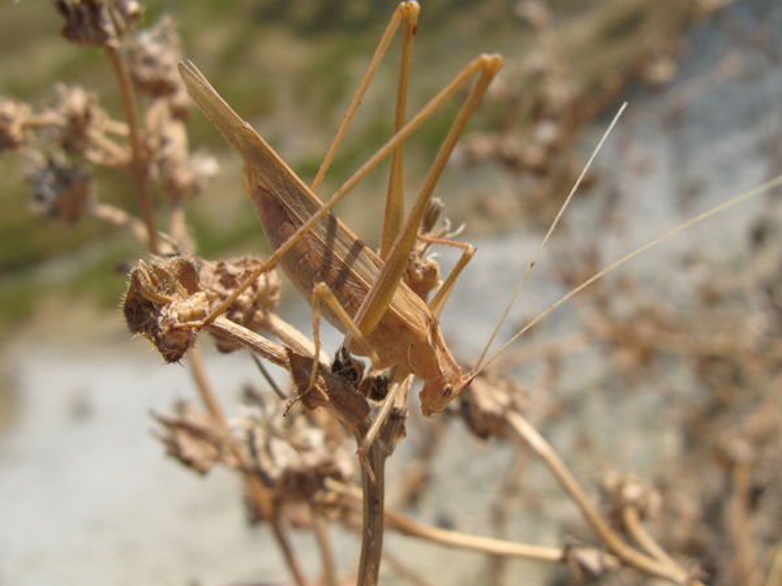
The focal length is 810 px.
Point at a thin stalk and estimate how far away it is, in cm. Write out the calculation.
Position in the image: (462, 537)
Opposite edges: (329, 485), (613, 565)
Size in pixels = √((613 - 329)² + (565 - 485)²) = 295 px
Real size ≈ 3.4 cm
Distance from the camera = focal length × real size / size in pixels = 810 × 3.4 / 295 = 9.3 cm
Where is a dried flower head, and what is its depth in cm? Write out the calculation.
Position in the image: (299, 459)
Opposite edges: (254, 410), (336, 502)
Size in pixels = √((336 - 254)² + (502 - 410)²) = 123 px
Real size ≈ 1.4 cm
Distance from the camera = focal length × real size / size in pixels = 810 × 1.4 / 123 = 9.2 cm
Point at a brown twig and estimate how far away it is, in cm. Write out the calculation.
Position in the image: (136, 146)
Opposite edges: (112, 47), (157, 253)
Size in pixels = √((157 - 112)² + (253 - 47)²) = 211 px
Real size ≈ 2.5 cm
Distance from the camera = focal length × real size / size in pixels = 810 × 2.5 / 211 = 9.6 cm
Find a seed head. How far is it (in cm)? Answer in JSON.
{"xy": [166, 305], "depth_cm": 7.1}
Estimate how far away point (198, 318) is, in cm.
7.2
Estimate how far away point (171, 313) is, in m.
0.071
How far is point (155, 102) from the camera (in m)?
0.111
